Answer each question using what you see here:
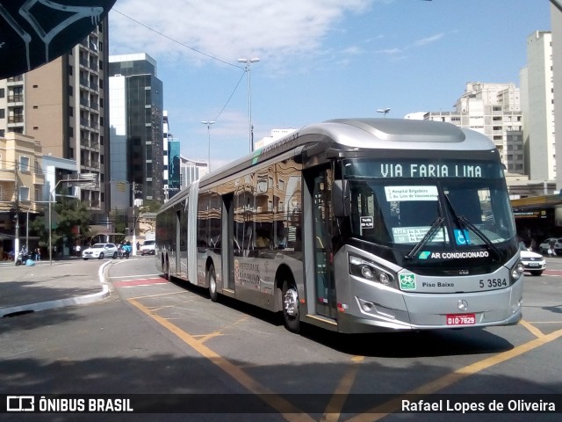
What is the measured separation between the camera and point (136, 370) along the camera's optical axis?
7766 mm

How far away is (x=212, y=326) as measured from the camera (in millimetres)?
11555

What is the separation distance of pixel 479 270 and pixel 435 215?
0.94m

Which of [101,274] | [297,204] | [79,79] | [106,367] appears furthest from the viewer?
[79,79]

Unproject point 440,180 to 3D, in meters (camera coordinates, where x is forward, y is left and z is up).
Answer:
(8.23, -2.24, 0.43)

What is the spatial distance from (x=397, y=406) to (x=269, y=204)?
578 cm

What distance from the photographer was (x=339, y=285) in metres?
8.27

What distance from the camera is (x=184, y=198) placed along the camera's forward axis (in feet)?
64.4

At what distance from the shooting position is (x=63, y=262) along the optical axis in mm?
51094

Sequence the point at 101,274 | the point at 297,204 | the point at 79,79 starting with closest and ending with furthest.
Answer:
the point at 297,204
the point at 101,274
the point at 79,79

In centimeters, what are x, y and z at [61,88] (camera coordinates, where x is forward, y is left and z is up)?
(7412, 2780, 1555)

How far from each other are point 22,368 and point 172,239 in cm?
1416

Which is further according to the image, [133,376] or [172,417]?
[133,376]

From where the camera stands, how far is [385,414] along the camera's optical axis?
5641 mm

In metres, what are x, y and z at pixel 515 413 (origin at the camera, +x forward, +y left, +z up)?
(5.65, -2.27, -1.96)

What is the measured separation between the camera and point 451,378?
692 cm

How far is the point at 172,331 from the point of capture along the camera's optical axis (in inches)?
430

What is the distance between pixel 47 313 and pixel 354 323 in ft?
31.1

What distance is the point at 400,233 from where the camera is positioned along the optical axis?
786 cm

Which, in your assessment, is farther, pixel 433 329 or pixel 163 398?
pixel 433 329

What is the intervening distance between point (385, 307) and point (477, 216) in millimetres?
1905

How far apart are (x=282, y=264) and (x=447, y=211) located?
335cm

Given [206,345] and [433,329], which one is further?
[206,345]
